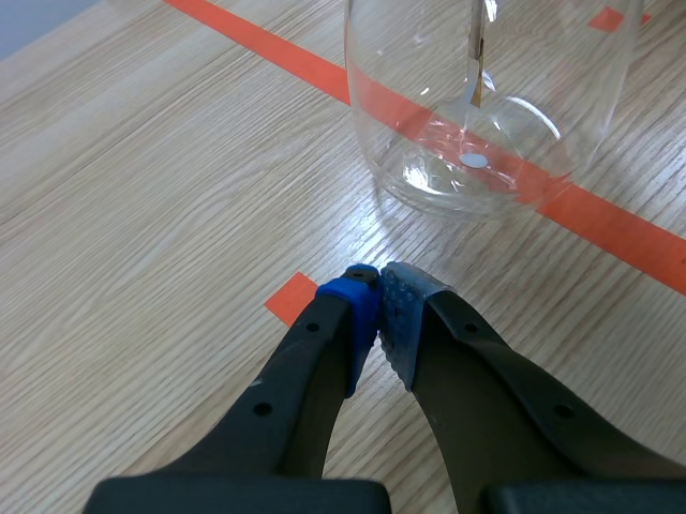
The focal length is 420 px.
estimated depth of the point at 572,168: 6.7 in
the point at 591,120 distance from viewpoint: 7.1 in
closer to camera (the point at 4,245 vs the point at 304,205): the point at 304,205
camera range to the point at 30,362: 7.0 in
